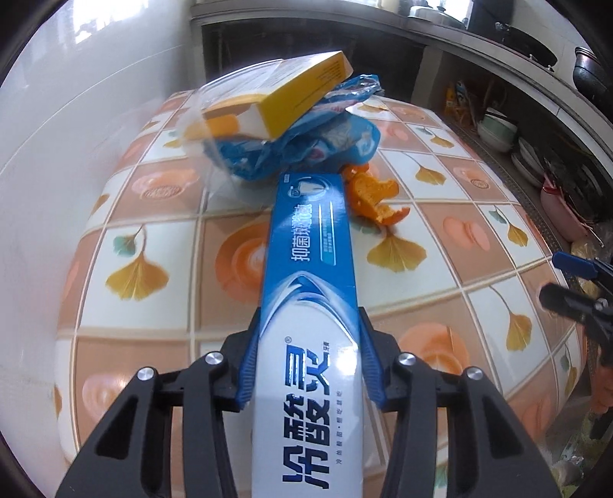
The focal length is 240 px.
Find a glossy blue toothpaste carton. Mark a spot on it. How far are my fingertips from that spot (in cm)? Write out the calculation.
Where the fingertips would meet: pixel (305, 319), depth ≈ 13.1 cm
Glossy blue toothpaste carton: pixel (307, 391), depth ≈ 8.4 cm
Ahead = object depth - fingertip depth = 8.4 - 13.1 = -4.7 cm
Right of the fingertips ≈ 0.1 cm
Down from the fingertips ≈ 1.9 cm
Total distance = √(ahead² + right² + down²) = √((-4.7)² + 0.1² + 1.9²) = 5.1 cm
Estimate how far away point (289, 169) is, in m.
0.180
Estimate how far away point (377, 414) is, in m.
0.110
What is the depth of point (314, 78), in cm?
14.2
